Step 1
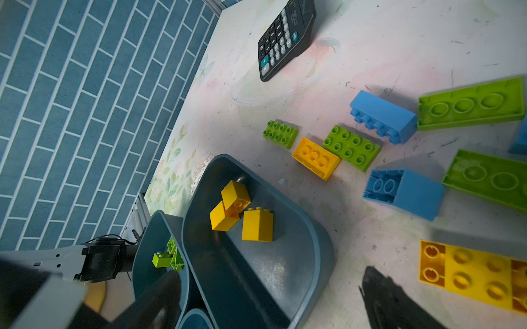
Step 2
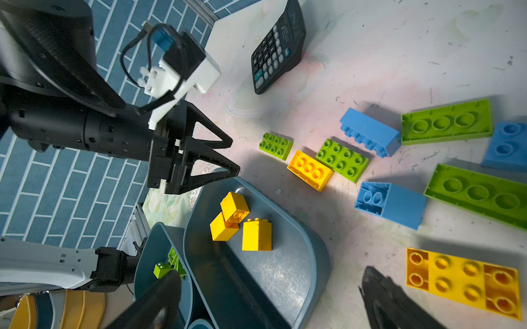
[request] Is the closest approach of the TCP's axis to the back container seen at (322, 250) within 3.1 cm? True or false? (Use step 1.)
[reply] False
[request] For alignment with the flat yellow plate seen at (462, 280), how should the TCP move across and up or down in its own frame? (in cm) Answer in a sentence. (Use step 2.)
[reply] The horizontal and vertical correction to target the flat yellow plate seen at (462, 280) is 15.4 cm right and 4.8 cm down.
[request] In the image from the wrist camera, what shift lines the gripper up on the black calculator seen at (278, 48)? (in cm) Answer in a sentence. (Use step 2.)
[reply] Getting the TCP in line with the black calculator seen at (278, 48) takes 2.7 cm right and 12.6 cm up.
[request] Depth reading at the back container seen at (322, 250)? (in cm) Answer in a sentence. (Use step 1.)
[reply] The back container seen at (322, 250) sits 16.6 cm from the camera.
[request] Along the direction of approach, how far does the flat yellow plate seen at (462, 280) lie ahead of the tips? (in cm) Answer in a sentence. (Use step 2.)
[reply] The along-axis distance from the fingertips to the flat yellow plate seen at (462, 280) works out to 3.0 cm.
